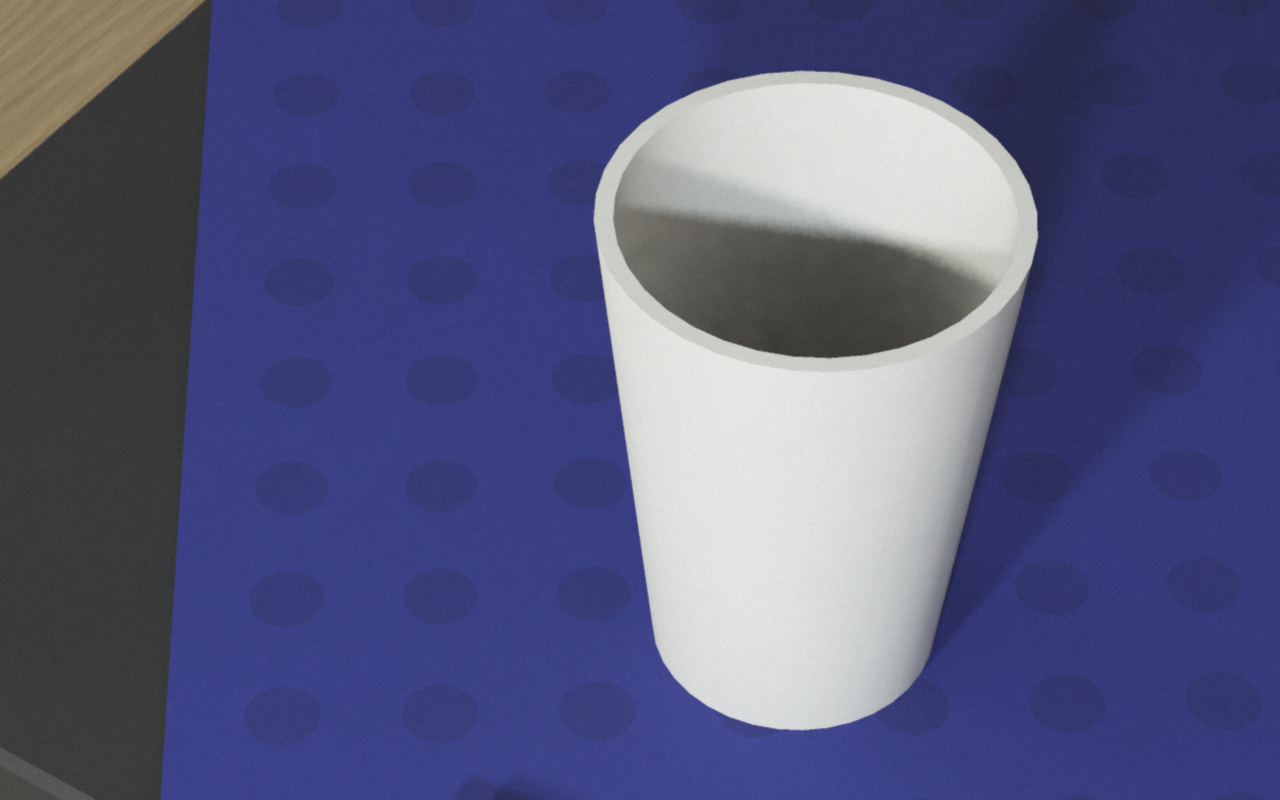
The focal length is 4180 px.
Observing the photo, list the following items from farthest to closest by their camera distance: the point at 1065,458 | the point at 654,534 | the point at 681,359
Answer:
the point at 1065,458
the point at 654,534
the point at 681,359

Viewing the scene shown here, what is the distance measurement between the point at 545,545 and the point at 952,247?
0.100 m

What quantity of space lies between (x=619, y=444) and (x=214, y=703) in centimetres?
9.3

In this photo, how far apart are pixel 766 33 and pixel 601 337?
3.68 inches

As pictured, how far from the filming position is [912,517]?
670 millimetres

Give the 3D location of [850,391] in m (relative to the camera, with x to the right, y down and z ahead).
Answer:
(0.032, -0.001, 0.637)

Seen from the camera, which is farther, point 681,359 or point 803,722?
point 803,722

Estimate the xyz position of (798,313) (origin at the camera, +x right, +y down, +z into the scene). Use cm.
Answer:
(2.7, -1.5, 71.0)

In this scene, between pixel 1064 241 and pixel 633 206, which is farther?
pixel 1064 241

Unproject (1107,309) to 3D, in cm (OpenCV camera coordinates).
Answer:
(8.8, -1.7, 78.2)

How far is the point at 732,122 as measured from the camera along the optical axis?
682mm

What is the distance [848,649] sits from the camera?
0.692 metres

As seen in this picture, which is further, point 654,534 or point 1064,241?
point 1064,241

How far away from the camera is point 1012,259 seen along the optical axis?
0.655 m

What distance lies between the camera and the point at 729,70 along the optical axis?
0.829m

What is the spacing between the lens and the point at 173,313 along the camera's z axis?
0.780 metres

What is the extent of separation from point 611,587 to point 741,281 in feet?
0.209

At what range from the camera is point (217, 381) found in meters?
0.766

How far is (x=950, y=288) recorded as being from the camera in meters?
0.690

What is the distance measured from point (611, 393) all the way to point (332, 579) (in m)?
0.067

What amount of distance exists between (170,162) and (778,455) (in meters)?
0.203

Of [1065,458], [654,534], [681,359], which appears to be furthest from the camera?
[1065,458]

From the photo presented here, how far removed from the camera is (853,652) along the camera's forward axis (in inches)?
27.29
